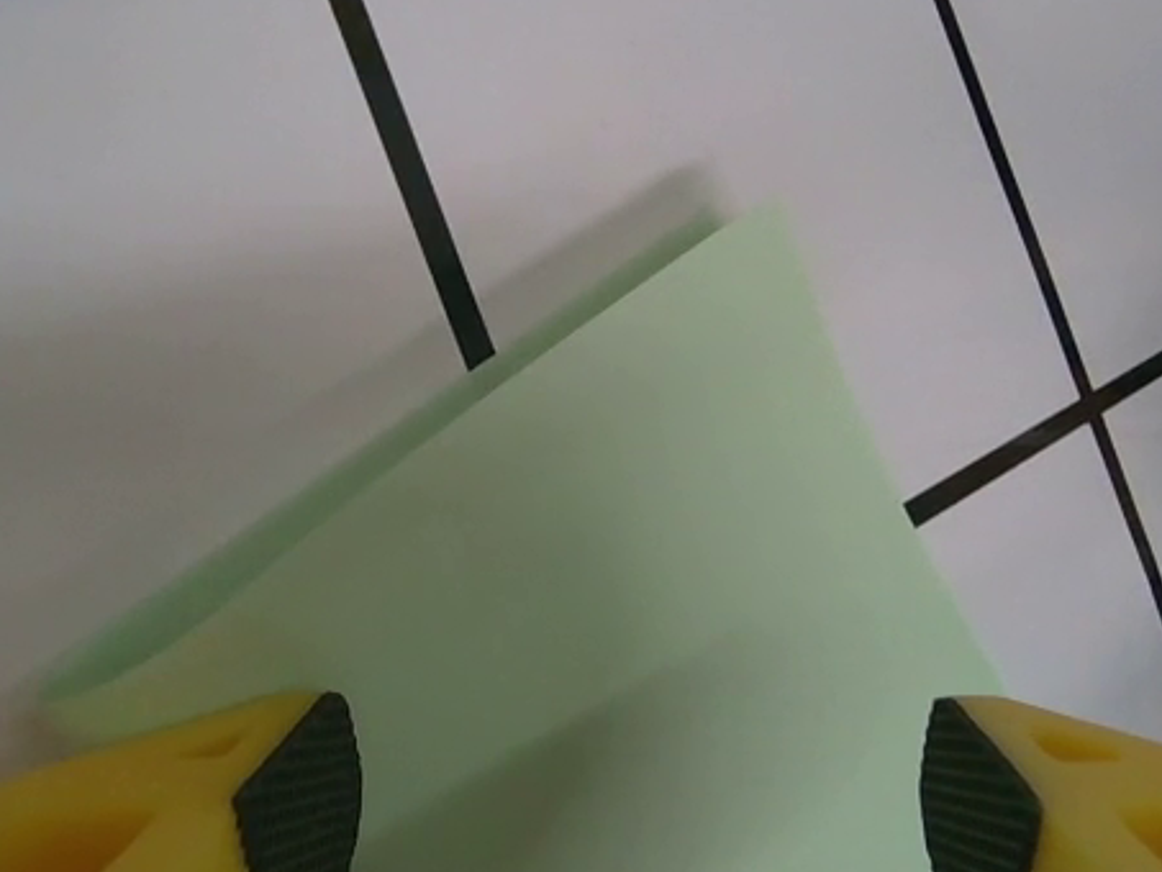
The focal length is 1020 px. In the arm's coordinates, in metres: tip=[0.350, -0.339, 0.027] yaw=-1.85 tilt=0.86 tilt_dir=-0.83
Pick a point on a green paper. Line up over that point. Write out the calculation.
Green paper: pixel (624, 609)
Where the gripper would land: (548, 725)
Gap right in the picture ≈ 0.009 m
Gap up in the picture ≈ 0.013 m
Picture right, in the arm's axes = (cos(yaw), sin(yaw)) = (cos(-1.85), sin(-1.85)) = (-0.276, -0.961)
Picture up, in the arm's axes = (-sin(yaw), cos(yaw)) = (0.961, -0.276)
Move = gap right × picture right + gap up × picture up = 0.009 × (-0.276, -0.961) + 0.013 × (0.961, -0.276) = (0.010, -0.012) m
Goal = tip + move = (0.350, -0.339) + (0.010, -0.012) = (0.360, -0.351) m
Distance to move = √(0.010² + (-0.012)²) = 0.016 m
Lined up before moving (within 0.02 m)? 0.016 < 0.02, so yes
